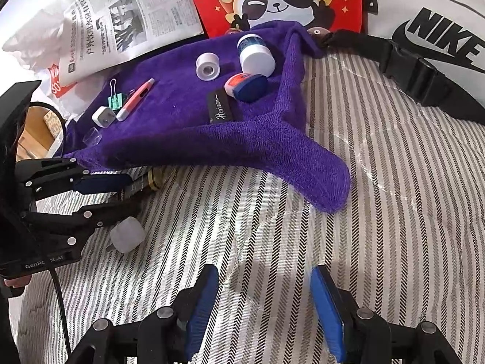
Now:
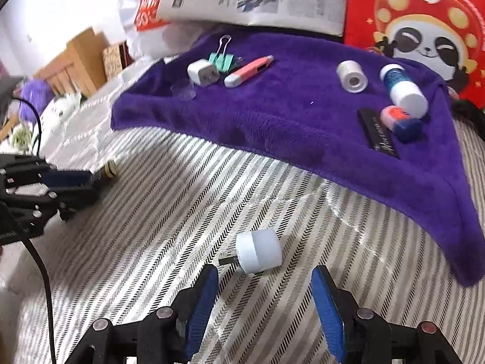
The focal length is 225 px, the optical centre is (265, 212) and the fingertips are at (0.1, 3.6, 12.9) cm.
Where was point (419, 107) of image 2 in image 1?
[264, 63]
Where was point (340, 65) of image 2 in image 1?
[197, 61]
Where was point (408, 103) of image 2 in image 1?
[251, 64]
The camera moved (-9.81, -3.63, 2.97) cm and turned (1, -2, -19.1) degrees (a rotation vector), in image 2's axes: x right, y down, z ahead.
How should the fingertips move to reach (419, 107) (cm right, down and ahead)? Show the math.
In image 1: (264, 63)
Lens distortion: too large to triangulate
Estimated depth: about 16.7 cm
Right of the camera: about 15.4 cm
Down from the camera: about -10.4 cm
From the fingertips = (right, down, depth) - fingertips = (15.4, -10.4, 16.7) - (0.1, 3.6, 12.9) = (15.3, -14.0, 3.8) cm
Is that point where the fingertips would close? no
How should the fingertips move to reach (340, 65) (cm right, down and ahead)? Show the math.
In image 1: (197, 61)
Lens distortion: too large to triangulate
Estimated depth: about 20.4 cm
Right of the camera: about 8.5 cm
Down from the camera: about -16.5 cm
From the fingertips = (right, down, depth) - fingertips = (8.5, -16.5, 20.4) - (0.1, 3.6, 12.9) = (8.4, -20.1, 7.5) cm
Is that point where the fingertips would close? no
